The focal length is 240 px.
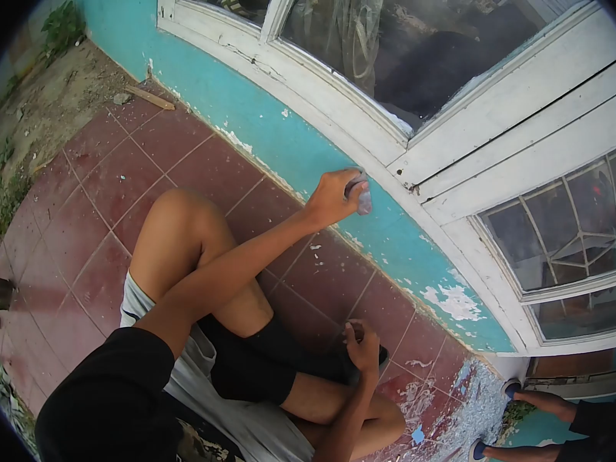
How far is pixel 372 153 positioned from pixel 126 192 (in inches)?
22.73

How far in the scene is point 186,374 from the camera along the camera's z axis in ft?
0.957

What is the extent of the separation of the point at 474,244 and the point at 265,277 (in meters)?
0.451

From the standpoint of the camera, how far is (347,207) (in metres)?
0.397

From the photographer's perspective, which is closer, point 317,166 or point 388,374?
point 317,166

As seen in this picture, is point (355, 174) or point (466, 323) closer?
point (355, 174)

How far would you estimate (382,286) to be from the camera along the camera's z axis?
2.086 ft

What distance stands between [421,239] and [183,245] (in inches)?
17.31

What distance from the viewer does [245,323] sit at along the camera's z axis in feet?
1.220

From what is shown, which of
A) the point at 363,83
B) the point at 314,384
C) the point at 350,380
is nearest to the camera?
the point at 363,83

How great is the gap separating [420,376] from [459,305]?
289 millimetres

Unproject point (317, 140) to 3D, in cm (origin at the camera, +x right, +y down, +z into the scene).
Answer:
(1.6, -16.9, 41.9)

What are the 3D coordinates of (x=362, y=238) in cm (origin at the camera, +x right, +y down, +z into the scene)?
(13.6, 2.0, 58.4)

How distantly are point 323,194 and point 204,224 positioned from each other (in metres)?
0.200

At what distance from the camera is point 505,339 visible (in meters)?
0.487

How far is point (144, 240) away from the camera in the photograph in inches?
11.78

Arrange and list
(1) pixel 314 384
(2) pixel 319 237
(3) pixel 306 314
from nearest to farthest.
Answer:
(1) pixel 314 384, (3) pixel 306 314, (2) pixel 319 237

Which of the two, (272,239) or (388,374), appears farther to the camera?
(388,374)

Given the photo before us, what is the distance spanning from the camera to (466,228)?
347 millimetres

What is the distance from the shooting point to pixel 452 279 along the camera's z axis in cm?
47.0

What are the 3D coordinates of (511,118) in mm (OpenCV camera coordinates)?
(238, -135, 176)

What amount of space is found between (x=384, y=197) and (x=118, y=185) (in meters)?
0.638

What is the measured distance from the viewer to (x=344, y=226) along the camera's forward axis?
1.938ft
